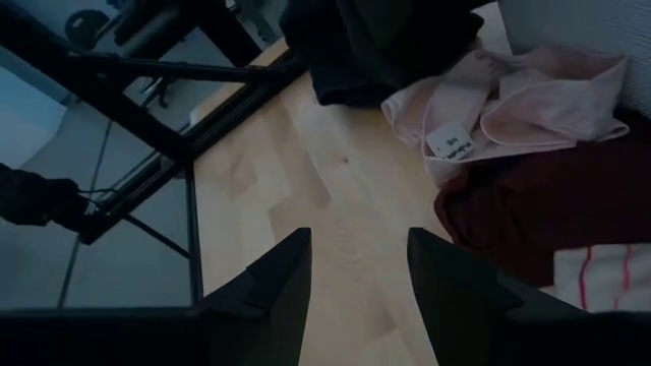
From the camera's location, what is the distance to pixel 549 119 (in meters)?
0.25

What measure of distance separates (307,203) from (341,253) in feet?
0.29

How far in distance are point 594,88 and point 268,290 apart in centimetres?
25.9

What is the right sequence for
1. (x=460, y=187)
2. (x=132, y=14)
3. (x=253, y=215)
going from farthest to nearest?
(x=132, y=14) → (x=253, y=215) → (x=460, y=187)

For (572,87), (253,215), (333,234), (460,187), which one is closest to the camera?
(572,87)

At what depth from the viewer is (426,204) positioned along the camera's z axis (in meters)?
0.32

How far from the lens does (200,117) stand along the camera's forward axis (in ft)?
2.25

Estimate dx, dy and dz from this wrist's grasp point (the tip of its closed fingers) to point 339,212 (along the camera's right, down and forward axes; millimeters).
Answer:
(3, 13, 265)

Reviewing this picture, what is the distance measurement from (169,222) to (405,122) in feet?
1.40

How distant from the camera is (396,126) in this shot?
32.5 centimetres

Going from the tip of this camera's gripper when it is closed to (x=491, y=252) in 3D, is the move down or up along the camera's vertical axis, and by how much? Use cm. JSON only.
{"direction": "down", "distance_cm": 3.2}

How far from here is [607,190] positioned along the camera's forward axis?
21.2 cm

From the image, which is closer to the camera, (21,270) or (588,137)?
(588,137)

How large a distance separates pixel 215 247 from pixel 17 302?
322.1 cm

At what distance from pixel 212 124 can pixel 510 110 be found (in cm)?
51.5

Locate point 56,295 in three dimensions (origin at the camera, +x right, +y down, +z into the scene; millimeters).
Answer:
(-1935, 791, 2333)

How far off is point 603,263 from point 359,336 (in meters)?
0.19

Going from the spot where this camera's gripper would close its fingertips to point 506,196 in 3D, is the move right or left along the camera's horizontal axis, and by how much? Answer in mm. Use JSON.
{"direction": "right", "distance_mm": 118}

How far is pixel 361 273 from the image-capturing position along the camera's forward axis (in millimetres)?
320

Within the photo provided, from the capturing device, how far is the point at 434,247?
8.7 cm

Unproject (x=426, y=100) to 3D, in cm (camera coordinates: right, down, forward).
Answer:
(10.3, -8.7, 33.8)

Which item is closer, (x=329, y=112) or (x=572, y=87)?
(x=572, y=87)

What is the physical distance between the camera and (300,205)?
0.41m

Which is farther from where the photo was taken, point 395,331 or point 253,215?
point 253,215

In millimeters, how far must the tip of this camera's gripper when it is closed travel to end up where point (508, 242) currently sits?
183

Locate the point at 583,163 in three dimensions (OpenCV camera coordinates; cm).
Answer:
(17.3, -1.5, 22.0)

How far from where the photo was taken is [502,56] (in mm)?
315
